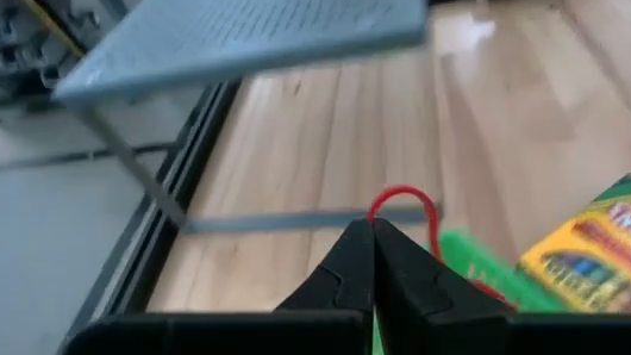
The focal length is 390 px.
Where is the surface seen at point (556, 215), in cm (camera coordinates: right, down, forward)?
(16.6, 2.6, 25.6)

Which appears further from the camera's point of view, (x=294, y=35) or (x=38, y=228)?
(x=38, y=228)

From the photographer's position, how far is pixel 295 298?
0.212ft

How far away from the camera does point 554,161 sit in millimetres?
284

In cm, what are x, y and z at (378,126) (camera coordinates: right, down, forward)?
(6.1, -4.9, 37.1)

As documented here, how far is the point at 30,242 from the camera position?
178.0 cm

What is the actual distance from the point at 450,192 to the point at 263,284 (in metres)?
0.16

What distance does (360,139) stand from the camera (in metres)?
0.36

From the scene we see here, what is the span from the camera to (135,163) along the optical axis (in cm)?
29.5

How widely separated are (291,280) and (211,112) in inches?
9.55

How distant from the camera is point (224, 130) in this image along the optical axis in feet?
1.46

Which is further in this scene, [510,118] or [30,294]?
[30,294]

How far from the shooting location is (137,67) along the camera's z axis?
237 mm

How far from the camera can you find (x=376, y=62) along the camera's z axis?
1.453ft

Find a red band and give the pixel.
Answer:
(433, 226)

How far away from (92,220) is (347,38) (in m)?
1.87

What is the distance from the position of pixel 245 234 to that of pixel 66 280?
5.143ft

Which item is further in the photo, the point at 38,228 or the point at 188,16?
the point at 38,228
